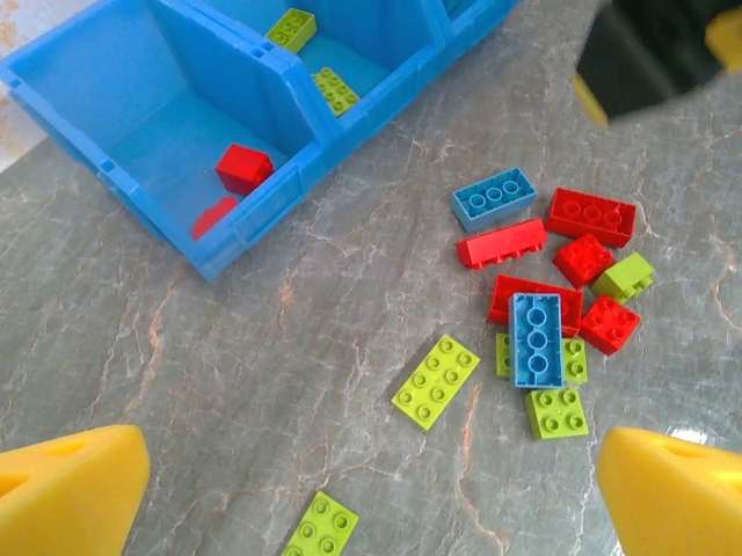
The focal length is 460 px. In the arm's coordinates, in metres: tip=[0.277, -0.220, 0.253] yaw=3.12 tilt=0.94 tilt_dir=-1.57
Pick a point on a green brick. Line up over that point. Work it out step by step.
Green brick: pixel (554, 410)
Where the gripper would land: (390, 497)
Error right in the image ≈ 0.113 m
Error up in the image ≈ 0.051 m
Image right, in the arm's axes = (cos(yaw), sin(yaw)) = (cos(3.12), sin(3.12)) = (-1.000, 0.022)
Image up, in the arm's axes = (-sin(yaw), cos(yaw)) = (-0.022, -1.000)
Move = error right · image right + error up · image up = 0.113 · (-1.000, 0.022) + 0.051 · (-0.022, -1.000) = (-0.114, -0.049) m
Goal = tip + move = (0.277, -0.220) + (-0.114, -0.049) = (0.163, -0.269) m
Distance to move = √((-0.114)² + (-0.049)²) = 0.124 m
Lined up already (within 0.02 m)? 0.124 ≥ 0.02, so no
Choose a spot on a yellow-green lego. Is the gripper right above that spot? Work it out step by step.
Yellow-green lego: pixel (423, 396)
Where the gripper would land: (390, 497)
Error right in the image ≈ 0.026 m
Error up in the image ≈ 0.064 m
Image right, in the arm's axes = (cos(yaw), sin(yaw)) = (cos(3.12), sin(3.12)) = (-1.000, 0.022)
Image up, in the arm's axes = (-sin(yaw), cos(yaw)) = (-0.022, -1.000)
Move = error right · image right + error up · image up = 0.026 · (-1.000, 0.022) + 0.064 · (-0.022, -1.000) = (-0.027, -0.063) m
Goal = tip + move = (0.277, -0.220) + (-0.027, -0.063) = (0.250, -0.283) m
Distance to move = √((-0.027)² + (-0.063)²) = 0.069 m
Lined up (within 0.02 m)? 0.069 ≥ 0.02, so no
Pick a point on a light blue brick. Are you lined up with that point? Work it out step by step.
Light blue brick: pixel (537, 358)
Where the gripper would land: (390, 497)
Error right in the image ≈ 0.104 m
Error up in the image ≈ 0.085 m
Image right, in the arm's axes = (cos(yaw), sin(yaw)) = (cos(3.12), sin(3.12)) = (-1.000, 0.022)
Image up, in the arm's axes = (-sin(yaw), cos(yaw)) = (-0.022, -1.000)
Move = error right · image right + error up · image up = 0.104 · (-1.000, 0.022) + 0.085 · (-0.022, -1.000) = (-0.106, -0.083) m
Goal = tip + move = (0.277, -0.220) + (-0.106, -0.083) = (0.171, -0.303) m
Distance to move = √((-0.106)² + (-0.083)²) = 0.135 m
Lined up (within 0.02 m)? 0.135 ≥ 0.02, so no
